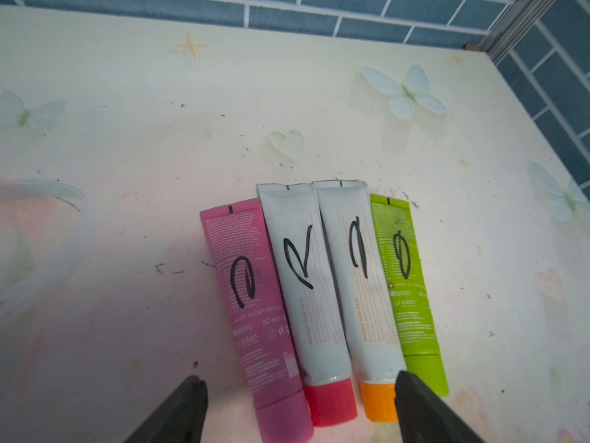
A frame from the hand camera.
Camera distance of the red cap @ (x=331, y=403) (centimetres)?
I'd say 13.2 centimetres.
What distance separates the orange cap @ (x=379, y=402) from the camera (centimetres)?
It's 13.8 centimetres away.
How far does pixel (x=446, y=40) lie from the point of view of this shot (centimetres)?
Somewhere near 41.6 centimetres.
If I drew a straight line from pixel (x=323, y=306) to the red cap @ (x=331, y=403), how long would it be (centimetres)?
Just about 4.9 centimetres.
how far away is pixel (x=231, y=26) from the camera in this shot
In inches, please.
12.4 inches.
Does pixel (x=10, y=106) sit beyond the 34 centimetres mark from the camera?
nope
